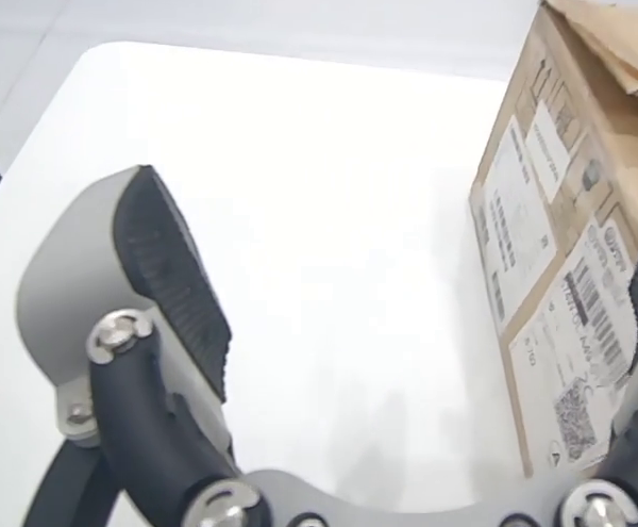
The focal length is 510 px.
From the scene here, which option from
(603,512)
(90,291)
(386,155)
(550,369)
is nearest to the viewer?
(603,512)

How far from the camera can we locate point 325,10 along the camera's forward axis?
158.9 centimetres

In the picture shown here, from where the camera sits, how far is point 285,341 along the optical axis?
1.027 ft

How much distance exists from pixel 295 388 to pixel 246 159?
0.18 metres

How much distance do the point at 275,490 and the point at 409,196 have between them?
12.76 inches

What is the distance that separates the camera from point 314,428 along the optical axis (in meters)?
0.29

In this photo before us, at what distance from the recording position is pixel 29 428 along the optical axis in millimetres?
284

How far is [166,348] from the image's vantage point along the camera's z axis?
0.09 m

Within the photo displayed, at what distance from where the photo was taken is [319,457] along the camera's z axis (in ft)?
0.92

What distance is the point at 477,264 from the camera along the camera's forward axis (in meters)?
0.34

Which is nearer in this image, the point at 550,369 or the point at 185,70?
the point at 550,369

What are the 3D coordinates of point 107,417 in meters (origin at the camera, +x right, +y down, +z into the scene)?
(-0.029, 0.021, 0.080)

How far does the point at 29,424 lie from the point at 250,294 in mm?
124

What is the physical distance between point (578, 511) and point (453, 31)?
1.76m

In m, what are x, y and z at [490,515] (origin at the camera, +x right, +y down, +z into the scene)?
(0.021, 0.031, 0.063)

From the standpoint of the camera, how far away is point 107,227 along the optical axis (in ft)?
0.29

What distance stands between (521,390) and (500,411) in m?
0.03

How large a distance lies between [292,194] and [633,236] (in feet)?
0.81

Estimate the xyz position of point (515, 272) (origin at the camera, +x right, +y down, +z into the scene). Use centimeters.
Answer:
(11.1, 0.6, 27.9)

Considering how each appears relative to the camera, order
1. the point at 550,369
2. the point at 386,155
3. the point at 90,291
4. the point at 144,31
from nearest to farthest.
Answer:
the point at 90,291, the point at 550,369, the point at 386,155, the point at 144,31

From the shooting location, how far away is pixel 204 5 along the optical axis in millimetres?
1561

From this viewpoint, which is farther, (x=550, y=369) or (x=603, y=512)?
(x=550, y=369)

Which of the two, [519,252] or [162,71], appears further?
[162,71]
